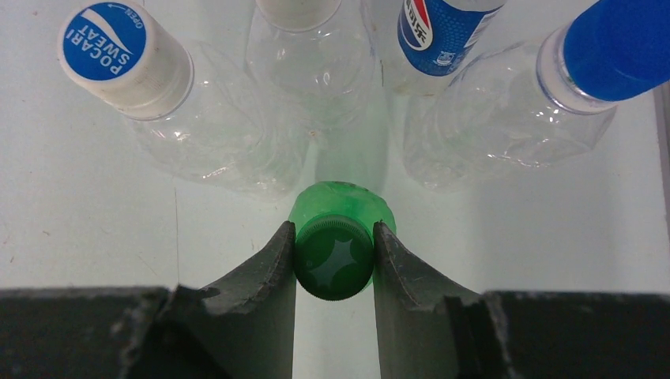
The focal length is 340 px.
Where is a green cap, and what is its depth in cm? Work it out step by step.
Position in the image: (333, 260)
Opposite edges: (329, 299), (339, 216)
Span in the image = √((339 - 329)² + (299 - 216)²) = 84 px
Actual span ≈ 3.0 cm
Depth = focal length × actual span / span in the image = 340 × 3.0 / 84 = 12.1 cm
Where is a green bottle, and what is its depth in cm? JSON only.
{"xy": [338, 209], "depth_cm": 13.4}
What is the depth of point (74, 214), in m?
0.305
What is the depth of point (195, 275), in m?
0.298
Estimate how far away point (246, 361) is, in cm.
6.5
